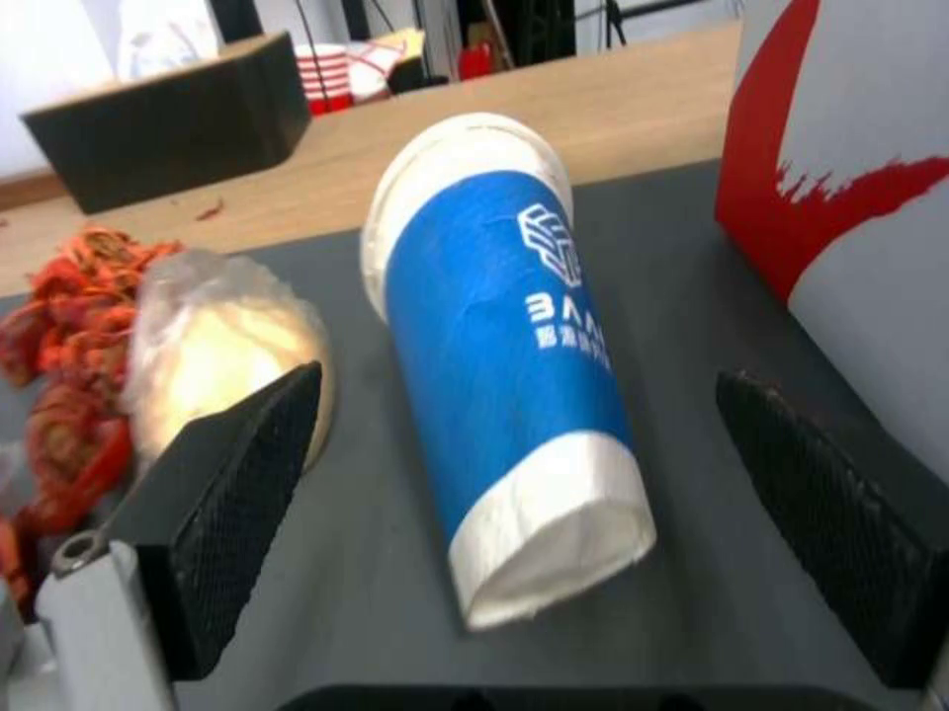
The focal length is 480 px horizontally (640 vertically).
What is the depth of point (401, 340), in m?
0.17
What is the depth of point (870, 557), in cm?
7.7
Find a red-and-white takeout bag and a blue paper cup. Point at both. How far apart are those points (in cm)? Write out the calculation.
Red-and-white takeout bag: pixel (851, 197), depth: about 14.3 cm
Blue paper cup: pixel (505, 376), depth: about 13.5 cm
Offset across the image: about 11.2 cm
Depth offset = 14.3 - 13.5 = 0.8 cm
Straight-line distance = sqrt(offset across the image^2 + depth offset^2) = sqrt(11.2^2 + 0.8^2) = 11.2 cm
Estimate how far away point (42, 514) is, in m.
0.19
